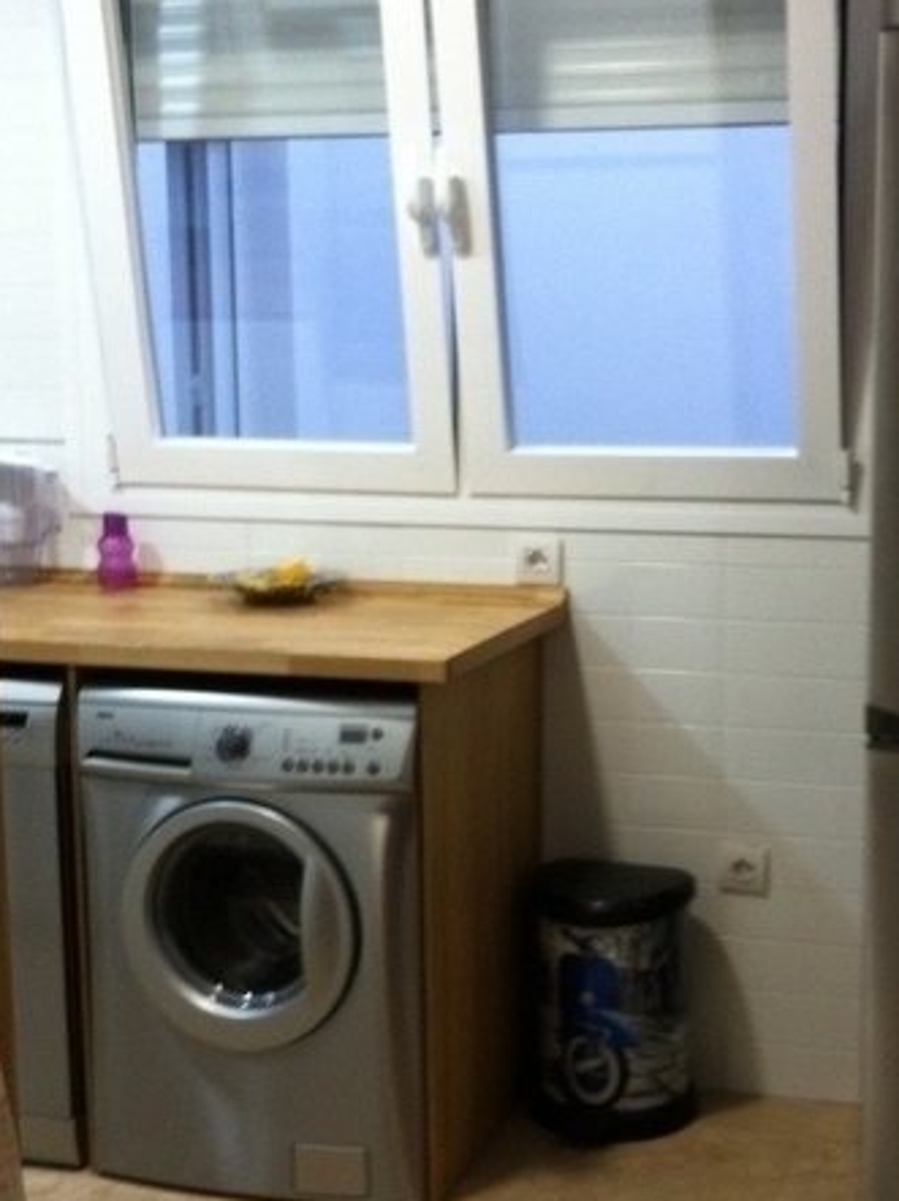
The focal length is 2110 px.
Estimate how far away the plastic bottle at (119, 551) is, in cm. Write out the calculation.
Edge pixels: (116, 512), (115, 591)
Physical size: about 14.8 cm
Size in the image = sqrt((116 - 115)^2 + (591 - 512)^2) = 79 px
Depth = focal length * physical size / size in the image = 2110 * 14.8 / 79 = 395.3 cm
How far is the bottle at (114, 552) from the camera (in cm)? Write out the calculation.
Edge pixels: (117, 512), (117, 591)
Physical size: about 14.8 cm
Size in the image = 591 - 512 = 79 px
Depth = focal length * physical size / size in the image = 2110 * 14.8 / 79 = 395.3 cm
